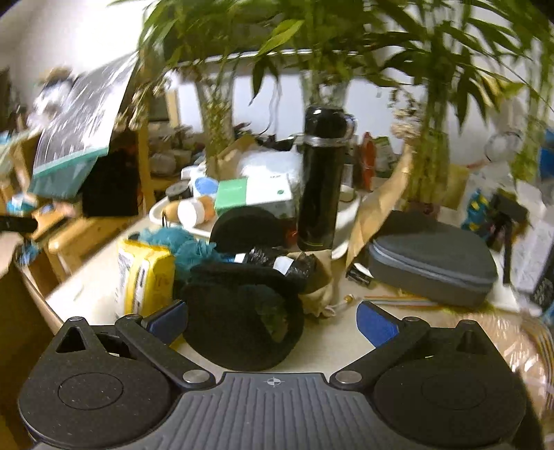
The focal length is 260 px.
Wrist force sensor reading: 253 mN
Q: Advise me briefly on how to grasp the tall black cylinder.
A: Grip its sides firmly and keep it upright.
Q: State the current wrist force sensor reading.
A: 253 mN
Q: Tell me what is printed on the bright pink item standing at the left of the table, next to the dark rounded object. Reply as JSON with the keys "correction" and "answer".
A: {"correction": "The item standing there is yellow, not bright pink.", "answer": "It has pale markings on it, but they are not clear enough to read."}
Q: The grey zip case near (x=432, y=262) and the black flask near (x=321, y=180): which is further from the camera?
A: black flask
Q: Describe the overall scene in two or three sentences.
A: A cluttered pale tabletop holds dark containers, a yellow item, a tall cylinder, crumpled paper and other odds and ends. Leafy green stalks stand behind the clutter, and parts of the background are blurred. Two dark gripper fingers with blue parts reach in from the bottom of the view.
